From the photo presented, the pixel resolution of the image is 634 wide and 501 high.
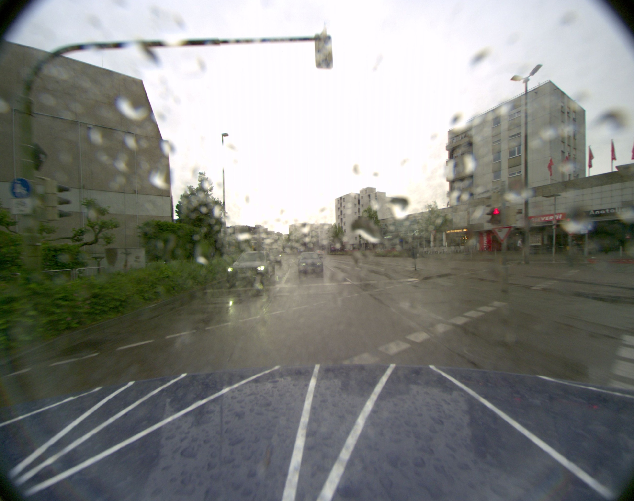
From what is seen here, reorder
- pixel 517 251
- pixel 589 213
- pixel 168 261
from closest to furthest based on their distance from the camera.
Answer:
pixel 168 261, pixel 589 213, pixel 517 251

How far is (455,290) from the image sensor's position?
828cm

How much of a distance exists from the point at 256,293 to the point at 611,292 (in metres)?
12.2

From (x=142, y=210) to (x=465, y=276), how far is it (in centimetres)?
2302

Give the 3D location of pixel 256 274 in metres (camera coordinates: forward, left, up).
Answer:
(10.39, 2.87, -1.00)

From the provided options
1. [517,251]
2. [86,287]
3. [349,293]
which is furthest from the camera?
[517,251]

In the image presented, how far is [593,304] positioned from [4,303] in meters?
38.7

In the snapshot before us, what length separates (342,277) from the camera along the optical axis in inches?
515

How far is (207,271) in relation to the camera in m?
11.1

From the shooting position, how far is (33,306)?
4.06 metres

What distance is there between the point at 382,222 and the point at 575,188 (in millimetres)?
31738

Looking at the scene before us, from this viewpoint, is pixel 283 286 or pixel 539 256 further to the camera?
pixel 539 256

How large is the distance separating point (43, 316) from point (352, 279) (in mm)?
10392

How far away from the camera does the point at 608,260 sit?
1621cm

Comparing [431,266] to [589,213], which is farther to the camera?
[589,213]

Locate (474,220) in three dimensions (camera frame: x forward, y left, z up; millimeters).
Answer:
(32343, -22770, 4658)

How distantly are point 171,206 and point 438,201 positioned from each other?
38.0 m

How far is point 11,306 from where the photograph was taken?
3.70m

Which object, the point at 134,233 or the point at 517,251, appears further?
the point at 517,251

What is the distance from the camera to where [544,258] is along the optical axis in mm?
19645

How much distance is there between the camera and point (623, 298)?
255 inches

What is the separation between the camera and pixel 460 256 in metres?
26.1

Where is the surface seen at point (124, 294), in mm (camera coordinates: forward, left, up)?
(5872, 5109, -1081)
